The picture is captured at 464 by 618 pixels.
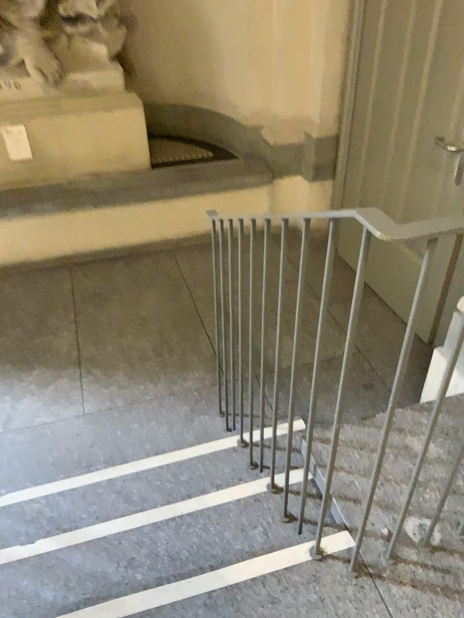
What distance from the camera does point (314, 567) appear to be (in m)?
1.36

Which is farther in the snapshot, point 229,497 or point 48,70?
point 48,70

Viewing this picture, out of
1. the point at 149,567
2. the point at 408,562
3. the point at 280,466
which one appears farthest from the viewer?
the point at 280,466

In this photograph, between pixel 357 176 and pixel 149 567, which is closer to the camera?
pixel 149 567

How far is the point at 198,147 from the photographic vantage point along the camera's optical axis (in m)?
3.96

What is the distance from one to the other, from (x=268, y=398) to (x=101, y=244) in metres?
1.89

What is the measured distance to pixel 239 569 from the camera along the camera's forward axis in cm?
135

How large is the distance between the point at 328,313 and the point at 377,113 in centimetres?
114

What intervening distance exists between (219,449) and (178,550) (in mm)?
566

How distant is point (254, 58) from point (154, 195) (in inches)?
44.5

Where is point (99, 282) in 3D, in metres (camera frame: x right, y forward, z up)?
(-0.87, 3.36, 0.16)

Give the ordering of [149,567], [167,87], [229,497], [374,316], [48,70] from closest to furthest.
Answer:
[149,567] < [229,497] < [374,316] < [48,70] < [167,87]

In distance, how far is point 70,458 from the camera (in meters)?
2.20

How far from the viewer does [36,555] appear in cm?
156

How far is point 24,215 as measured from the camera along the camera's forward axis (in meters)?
3.23

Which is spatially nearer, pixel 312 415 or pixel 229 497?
pixel 312 415

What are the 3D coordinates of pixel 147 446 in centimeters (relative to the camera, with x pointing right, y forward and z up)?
(-38, 228, -62)

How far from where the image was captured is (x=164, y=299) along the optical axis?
3.19 meters

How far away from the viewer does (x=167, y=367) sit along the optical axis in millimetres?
2686

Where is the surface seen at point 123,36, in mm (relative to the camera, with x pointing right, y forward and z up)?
(-717, 3367, 1774)

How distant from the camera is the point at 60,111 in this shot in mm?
3221

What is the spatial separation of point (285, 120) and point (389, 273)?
4.19 feet

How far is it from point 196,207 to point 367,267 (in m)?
1.31
